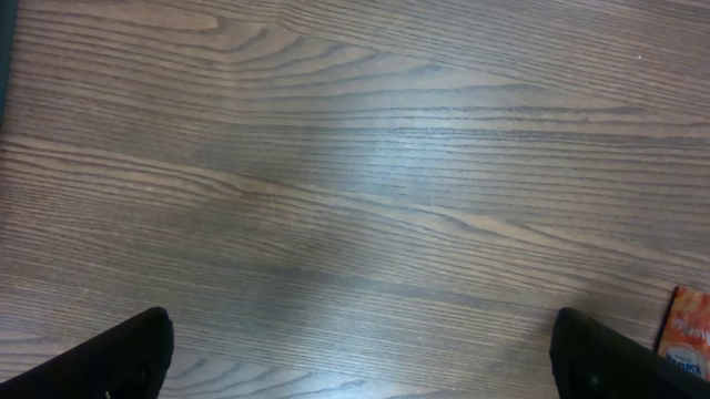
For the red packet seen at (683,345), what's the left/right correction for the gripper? 28.8 centimeters to the right
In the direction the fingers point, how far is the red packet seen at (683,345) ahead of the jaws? 15.6 centimeters
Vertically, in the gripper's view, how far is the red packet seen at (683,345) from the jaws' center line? 18.0 centimeters down
